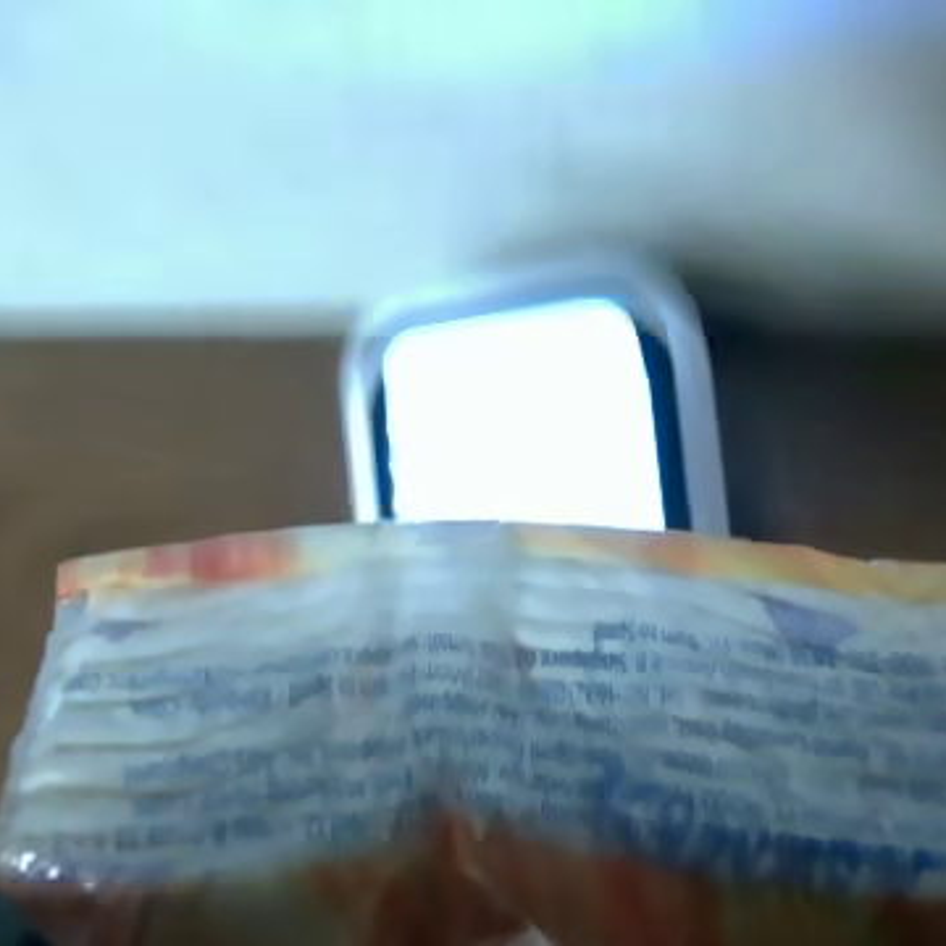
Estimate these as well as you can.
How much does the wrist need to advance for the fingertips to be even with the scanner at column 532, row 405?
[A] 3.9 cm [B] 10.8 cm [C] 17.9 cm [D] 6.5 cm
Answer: [B] 10.8 cm
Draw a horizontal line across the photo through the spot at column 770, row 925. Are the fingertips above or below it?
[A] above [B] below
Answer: [A] above
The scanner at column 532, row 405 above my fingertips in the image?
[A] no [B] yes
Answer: [B] yes
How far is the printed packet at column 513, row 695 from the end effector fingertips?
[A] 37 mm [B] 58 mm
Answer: [A] 37 mm
